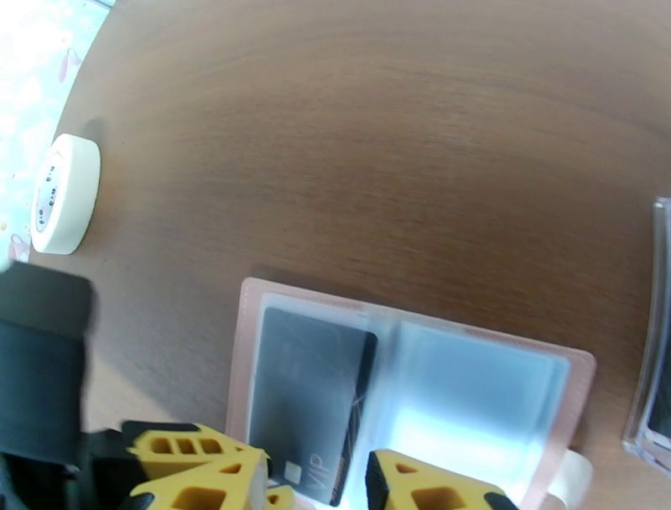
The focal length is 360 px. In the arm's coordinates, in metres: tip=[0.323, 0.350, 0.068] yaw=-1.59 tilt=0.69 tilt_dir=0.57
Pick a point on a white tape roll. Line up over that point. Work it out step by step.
White tape roll: at (66, 188)
Where the gripper would land: (390, 406)
Error right in the picture ≈ -0.252 m
Error up in the picture ≈ 0.135 m
Picture right, in the arm's axes = (cos(yaw), sin(yaw)) = (cos(-1.59), sin(-1.59)) = (-0.019, -1.000)
Picture up, in the arm's axes = (-sin(yaw), cos(yaw)) = (1.000, -0.019)
Move = error right * picture right + error up * picture up = -0.252 * (-0.019, -1.000) + 0.135 * (1.000, -0.019) = (0.140, 0.249) m
Goal = tip + move = (0.323, 0.350) + (0.140, 0.249) = (0.463, 0.599) m
Length of the move = sqrt(0.140^2 + 0.249^2) = 0.286 m
Lined up before the move (within 0.02 m)? 0.286 >= 0.02, so no
